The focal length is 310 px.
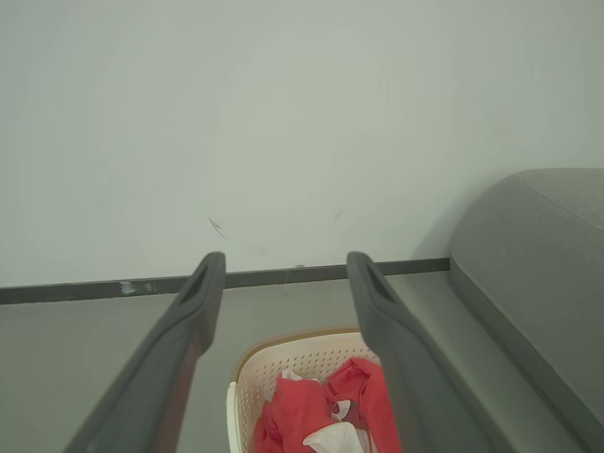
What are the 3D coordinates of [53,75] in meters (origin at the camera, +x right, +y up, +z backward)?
(-0.341, 0.207, -0.394)

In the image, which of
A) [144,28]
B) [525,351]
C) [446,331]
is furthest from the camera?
[446,331]

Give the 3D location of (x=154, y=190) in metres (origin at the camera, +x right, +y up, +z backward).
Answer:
(-0.262, 0.063, -0.537)

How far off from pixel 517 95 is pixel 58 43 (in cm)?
76.0

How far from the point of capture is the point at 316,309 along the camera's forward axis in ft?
2.275

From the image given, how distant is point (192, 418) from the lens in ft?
1.569

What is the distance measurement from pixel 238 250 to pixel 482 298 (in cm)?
53.4

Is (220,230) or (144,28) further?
(220,230)

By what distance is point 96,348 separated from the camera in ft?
1.771

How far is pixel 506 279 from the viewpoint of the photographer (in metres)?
0.595

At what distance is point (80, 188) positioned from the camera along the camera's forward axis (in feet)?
1.646

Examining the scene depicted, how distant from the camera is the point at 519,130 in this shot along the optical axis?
630mm

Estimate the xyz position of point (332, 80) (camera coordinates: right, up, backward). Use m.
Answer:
(0.049, 0.234, -0.487)

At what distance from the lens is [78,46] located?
1.253ft

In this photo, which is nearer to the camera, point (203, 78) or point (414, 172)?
point (203, 78)

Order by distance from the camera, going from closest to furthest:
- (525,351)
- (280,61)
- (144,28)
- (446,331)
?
(144,28) < (280,61) < (525,351) < (446,331)

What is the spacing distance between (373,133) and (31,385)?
0.721 m

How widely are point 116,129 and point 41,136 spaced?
111mm

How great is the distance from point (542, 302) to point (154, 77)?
2.354ft

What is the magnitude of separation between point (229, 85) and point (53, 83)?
0.244 m

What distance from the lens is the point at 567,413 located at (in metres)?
0.517

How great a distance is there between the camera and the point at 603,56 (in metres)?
0.561

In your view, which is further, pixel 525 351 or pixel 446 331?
pixel 446 331
